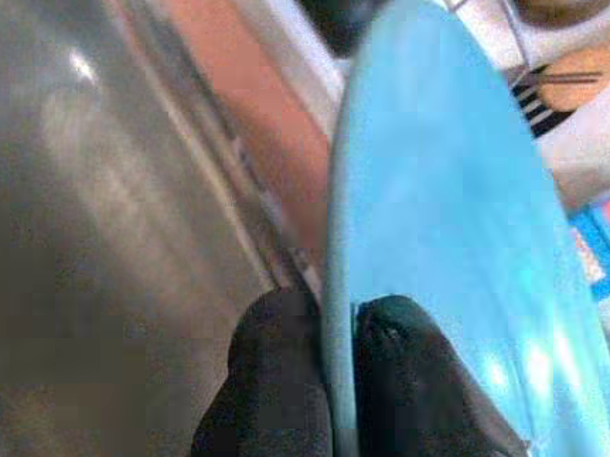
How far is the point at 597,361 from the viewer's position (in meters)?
0.23

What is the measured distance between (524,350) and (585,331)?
0.04m

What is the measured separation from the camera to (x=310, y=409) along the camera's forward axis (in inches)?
2.56

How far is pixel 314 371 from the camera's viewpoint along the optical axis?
0.07m

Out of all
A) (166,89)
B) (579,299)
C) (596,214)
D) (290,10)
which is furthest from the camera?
(596,214)

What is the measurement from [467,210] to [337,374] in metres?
0.13

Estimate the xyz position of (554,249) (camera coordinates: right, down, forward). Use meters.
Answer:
(0.096, 0.009, 0.225)

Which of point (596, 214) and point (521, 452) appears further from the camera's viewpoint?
point (596, 214)

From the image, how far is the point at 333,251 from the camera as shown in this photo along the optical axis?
0.08 m

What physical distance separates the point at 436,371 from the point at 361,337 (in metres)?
0.01

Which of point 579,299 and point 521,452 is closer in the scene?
point 521,452

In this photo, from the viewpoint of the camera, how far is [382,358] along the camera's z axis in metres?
0.07

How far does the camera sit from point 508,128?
0.19m

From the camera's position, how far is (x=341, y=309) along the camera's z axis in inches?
3.02

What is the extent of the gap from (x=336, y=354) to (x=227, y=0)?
28.4cm

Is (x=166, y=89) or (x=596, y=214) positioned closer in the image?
(x=166, y=89)

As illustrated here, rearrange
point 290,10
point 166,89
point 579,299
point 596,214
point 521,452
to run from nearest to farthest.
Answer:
point 521,452, point 166,89, point 579,299, point 290,10, point 596,214

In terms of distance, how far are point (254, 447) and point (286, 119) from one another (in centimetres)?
25.7

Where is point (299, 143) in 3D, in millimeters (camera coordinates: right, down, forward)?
(-3, -43, 303)

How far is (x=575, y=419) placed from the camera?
221 millimetres

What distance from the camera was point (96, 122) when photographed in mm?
198

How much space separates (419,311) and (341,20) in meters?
0.27

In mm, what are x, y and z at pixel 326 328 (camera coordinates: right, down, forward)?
(3, 13, 76)
